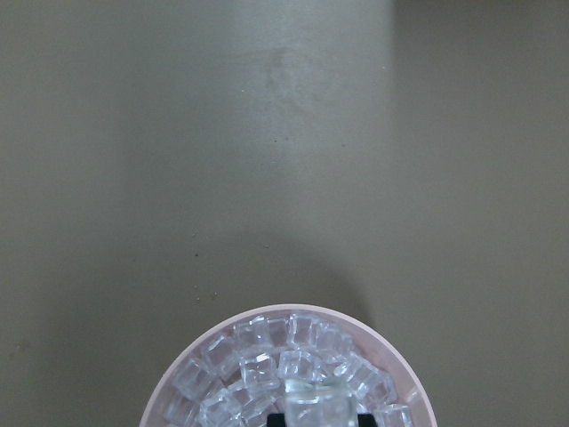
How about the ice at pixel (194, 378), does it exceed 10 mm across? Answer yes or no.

Yes.

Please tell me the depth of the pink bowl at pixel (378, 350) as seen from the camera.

29.1 cm, roughly.

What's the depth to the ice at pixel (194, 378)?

Looks like 28.6 cm.

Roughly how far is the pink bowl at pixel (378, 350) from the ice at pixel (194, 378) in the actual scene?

Just about 13.0 cm.

